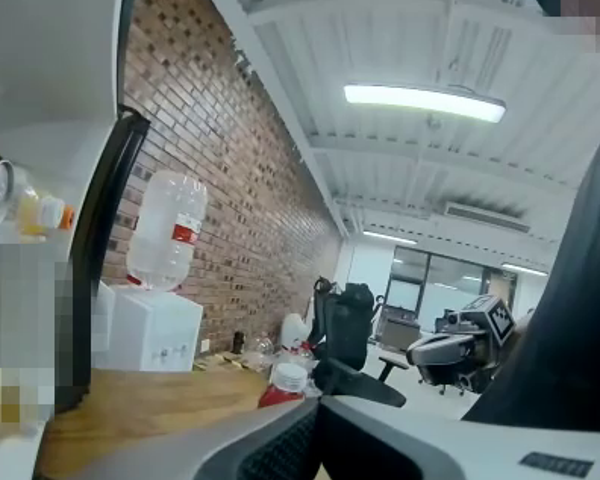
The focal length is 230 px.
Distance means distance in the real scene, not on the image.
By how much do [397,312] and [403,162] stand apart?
3.17 meters

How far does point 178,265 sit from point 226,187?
91.5cm

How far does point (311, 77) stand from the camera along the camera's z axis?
79.58 inches

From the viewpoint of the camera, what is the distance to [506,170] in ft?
6.84

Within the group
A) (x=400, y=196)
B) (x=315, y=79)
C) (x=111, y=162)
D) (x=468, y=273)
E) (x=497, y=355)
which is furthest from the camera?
(x=468, y=273)

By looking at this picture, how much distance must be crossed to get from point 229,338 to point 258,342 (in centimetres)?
27.8

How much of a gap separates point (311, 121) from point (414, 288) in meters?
3.82

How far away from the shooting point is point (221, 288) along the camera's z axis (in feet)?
5.59

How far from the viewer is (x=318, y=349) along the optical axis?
1837 millimetres

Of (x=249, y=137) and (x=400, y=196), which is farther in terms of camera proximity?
(x=400, y=196)

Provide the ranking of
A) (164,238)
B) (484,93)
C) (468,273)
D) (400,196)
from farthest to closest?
1. (468,273)
2. (400,196)
3. (484,93)
4. (164,238)

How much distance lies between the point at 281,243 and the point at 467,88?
2339 mm

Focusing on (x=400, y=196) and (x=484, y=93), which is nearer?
(x=484, y=93)

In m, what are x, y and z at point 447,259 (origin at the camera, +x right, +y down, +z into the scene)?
(3.249, 0.355, 4.456)

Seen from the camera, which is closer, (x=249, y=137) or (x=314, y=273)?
(x=249, y=137)

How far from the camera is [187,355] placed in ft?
2.64

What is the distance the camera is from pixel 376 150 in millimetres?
2615

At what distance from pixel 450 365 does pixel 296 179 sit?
2560mm

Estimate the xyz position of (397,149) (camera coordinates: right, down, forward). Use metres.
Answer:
(1.138, -1.109, 2.542)

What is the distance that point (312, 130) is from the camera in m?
2.80

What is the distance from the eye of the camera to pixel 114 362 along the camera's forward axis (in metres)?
0.62

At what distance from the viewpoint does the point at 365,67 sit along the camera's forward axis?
1740mm

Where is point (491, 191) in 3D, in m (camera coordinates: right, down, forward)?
(2.608, -0.761, 2.576)
